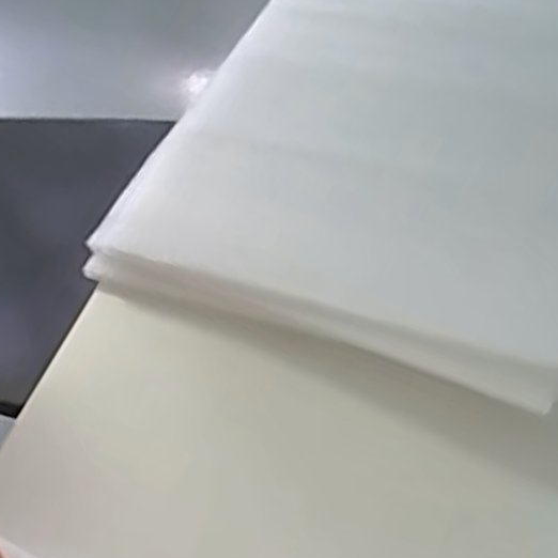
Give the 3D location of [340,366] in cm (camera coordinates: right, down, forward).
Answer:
(3.2, 4.5, 41.9)

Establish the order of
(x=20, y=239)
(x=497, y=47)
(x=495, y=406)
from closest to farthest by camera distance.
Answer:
(x=495, y=406)
(x=497, y=47)
(x=20, y=239)

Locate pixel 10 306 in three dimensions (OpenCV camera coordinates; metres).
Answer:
(-0.278, 0.027, 0.864)

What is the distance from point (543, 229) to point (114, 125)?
69.0 centimetres

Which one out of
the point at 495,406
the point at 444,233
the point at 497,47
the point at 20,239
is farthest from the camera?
the point at 20,239

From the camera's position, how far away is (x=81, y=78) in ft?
7.079

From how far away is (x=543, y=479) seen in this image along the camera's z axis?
389 mm

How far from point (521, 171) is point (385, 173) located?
0.075 m

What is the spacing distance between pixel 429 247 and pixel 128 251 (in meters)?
0.164

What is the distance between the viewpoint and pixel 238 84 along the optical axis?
50.1 centimetres

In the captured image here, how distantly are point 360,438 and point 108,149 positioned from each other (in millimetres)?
633

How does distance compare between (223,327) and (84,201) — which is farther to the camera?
(84,201)

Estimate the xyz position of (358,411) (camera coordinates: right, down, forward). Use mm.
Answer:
(42, 69, 426)

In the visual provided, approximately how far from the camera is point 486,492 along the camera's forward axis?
40.7 cm

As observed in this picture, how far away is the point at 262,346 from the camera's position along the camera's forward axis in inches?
17.25

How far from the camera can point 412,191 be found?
1.414 feet

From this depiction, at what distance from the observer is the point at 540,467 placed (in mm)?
388

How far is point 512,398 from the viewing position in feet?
1.229

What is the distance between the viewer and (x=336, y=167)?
0.452m

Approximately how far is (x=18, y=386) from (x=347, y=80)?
1.629 feet

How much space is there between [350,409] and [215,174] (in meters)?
0.156

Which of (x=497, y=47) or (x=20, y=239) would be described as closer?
(x=497, y=47)

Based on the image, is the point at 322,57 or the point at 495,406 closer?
the point at 495,406
